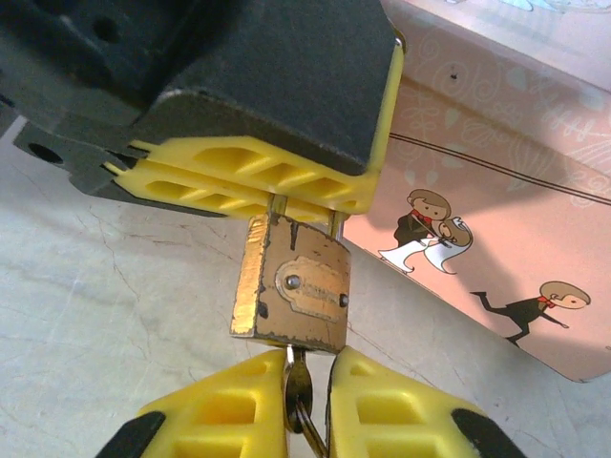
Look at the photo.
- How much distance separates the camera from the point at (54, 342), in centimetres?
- It's roughly 11.6 centimetres from the lens.
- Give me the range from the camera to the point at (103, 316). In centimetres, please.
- Roughly 12.5 centimetres from the viewpoint.
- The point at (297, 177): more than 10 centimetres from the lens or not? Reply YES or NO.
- NO
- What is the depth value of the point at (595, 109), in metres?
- Approximately 0.074 metres.
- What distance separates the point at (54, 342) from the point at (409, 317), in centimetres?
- It comes to 12.8 centimetres.
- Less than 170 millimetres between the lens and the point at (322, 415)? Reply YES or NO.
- YES
